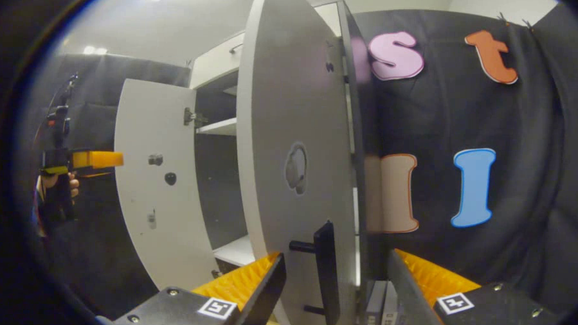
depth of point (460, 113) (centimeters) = 44.2
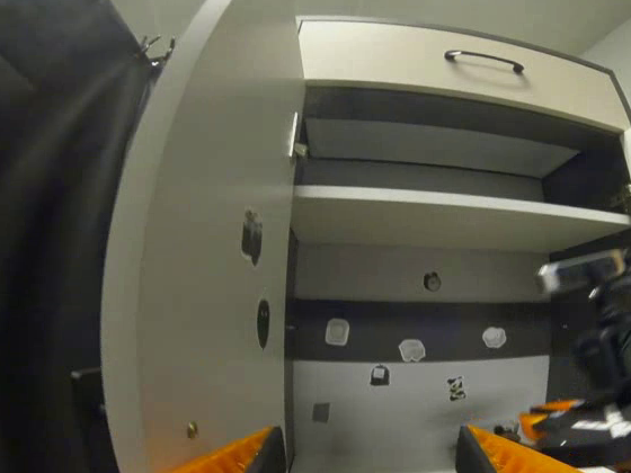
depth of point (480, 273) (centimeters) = 57.3
